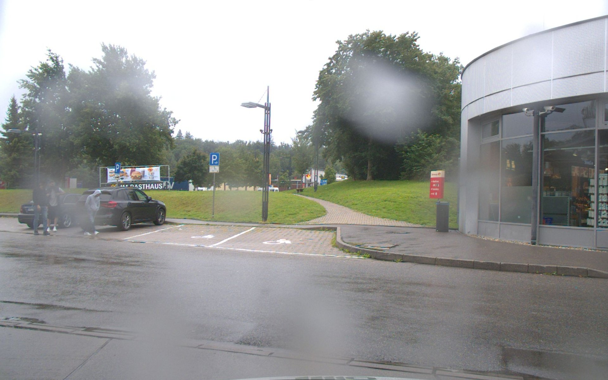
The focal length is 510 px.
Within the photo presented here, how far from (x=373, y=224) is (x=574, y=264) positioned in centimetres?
1034

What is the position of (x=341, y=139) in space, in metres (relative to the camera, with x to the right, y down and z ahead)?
(3.21, -4.36, 49.78)

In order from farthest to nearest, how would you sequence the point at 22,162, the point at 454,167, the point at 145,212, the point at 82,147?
the point at 82,147, the point at 22,162, the point at 454,167, the point at 145,212

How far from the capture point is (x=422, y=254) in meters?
11.3

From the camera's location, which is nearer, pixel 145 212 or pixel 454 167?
pixel 145 212

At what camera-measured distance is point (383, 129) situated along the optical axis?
44.2m

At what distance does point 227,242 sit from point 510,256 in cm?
865

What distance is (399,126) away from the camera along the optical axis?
145 ft

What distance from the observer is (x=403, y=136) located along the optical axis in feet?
142

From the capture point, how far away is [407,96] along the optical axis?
134 feet

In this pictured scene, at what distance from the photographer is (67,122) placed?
51397 millimetres

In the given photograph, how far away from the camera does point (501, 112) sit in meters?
15.5

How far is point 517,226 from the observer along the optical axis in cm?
1474

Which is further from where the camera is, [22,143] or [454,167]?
[22,143]

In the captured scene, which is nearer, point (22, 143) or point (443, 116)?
point (443, 116)

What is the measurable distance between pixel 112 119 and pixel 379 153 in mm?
27807

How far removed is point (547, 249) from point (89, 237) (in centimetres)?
1444

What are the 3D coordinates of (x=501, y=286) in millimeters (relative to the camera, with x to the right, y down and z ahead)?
(3154, 1560, 8373)

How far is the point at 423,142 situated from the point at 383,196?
11.5 m

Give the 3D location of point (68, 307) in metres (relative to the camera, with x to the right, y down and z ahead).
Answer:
(-3.12, 1.49, 6.64)

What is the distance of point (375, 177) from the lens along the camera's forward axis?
51.0 metres

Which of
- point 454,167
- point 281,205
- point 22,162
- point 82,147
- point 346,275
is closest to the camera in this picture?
point 346,275

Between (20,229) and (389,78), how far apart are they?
2944 cm
